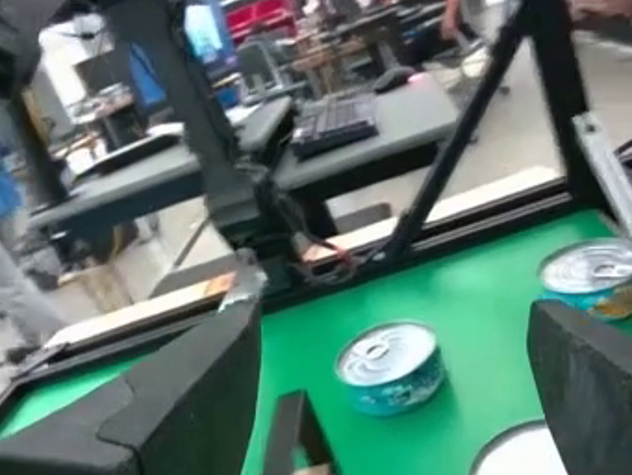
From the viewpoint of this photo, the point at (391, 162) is 1.0 metres away.
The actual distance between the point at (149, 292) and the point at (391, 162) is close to 2.8 metres.
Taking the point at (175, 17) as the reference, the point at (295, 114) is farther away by 0.7 metres.
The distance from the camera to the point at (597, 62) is 4.6 metres.
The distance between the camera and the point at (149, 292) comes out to 3.6 metres.
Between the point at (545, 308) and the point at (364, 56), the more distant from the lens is the point at (364, 56).
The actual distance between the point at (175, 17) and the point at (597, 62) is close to 4.8 metres.
